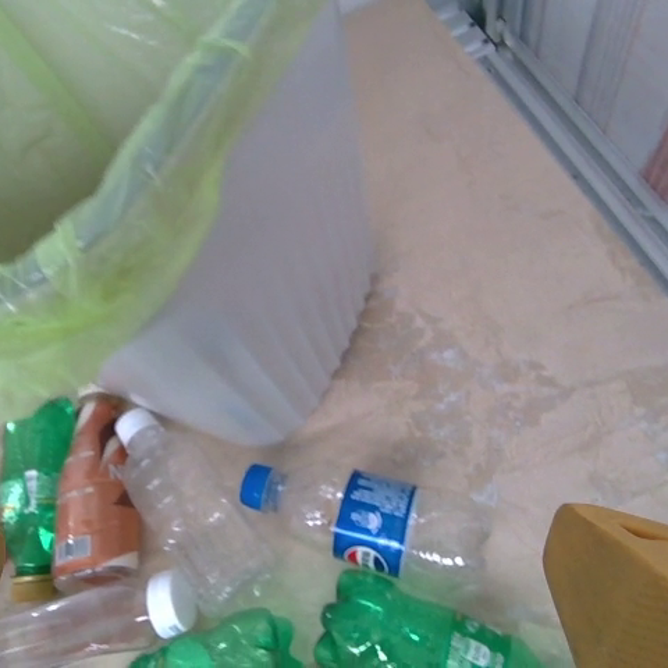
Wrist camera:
Quick question: the green bag near x=27, y=149 or the blue-capped bottle, which is closer to the gripper's fingertips? Answer in JSON.

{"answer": "blue-capped bottle"}

On the screen, which way vertically is the white cap near x=171, y=604 from the green bag near x=27, y=149? Up or down? Answer in JSON.

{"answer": "down"}

In this photo, with respect to the white cap near x=171, y=604, does the blue-capped bottle appear left or right? Answer in JSON.

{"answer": "right"}

After a forward step of 32 cm, would the gripper's fingertips sit beyond the white cap near x=171, y=604? Answer in JSON.

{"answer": true}

